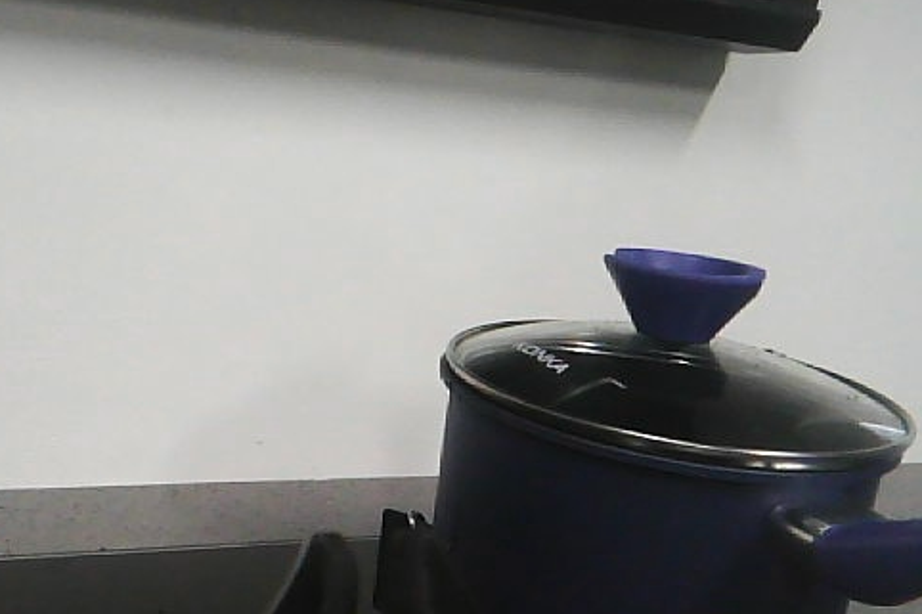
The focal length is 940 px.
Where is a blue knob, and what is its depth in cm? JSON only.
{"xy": [683, 291], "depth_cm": 34.2}
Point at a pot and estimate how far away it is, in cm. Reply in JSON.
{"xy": [622, 525], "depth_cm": 30.0}
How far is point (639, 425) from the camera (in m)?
0.30
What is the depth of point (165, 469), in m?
0.59
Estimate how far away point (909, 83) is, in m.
0.69
